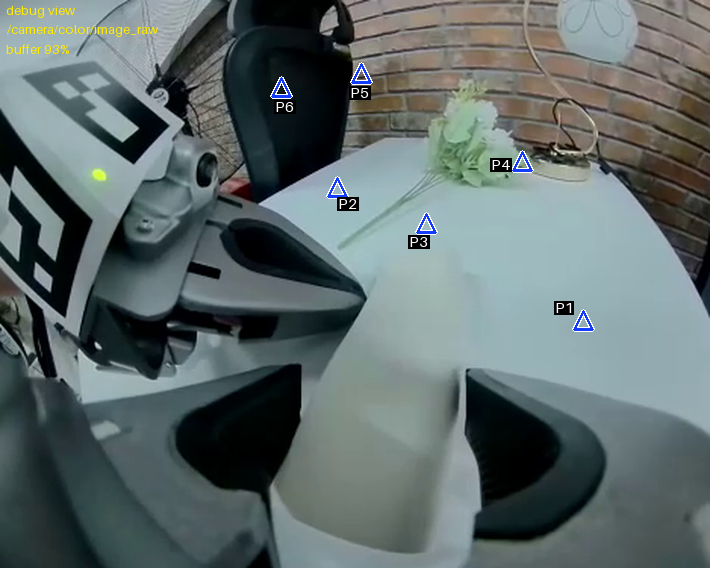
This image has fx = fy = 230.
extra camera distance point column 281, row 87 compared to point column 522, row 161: 6 cm
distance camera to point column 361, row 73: 55 cm
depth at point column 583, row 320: 12 cm
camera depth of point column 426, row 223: 24 cm
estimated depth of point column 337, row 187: 36 cm
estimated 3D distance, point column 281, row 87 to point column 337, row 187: 19 cm
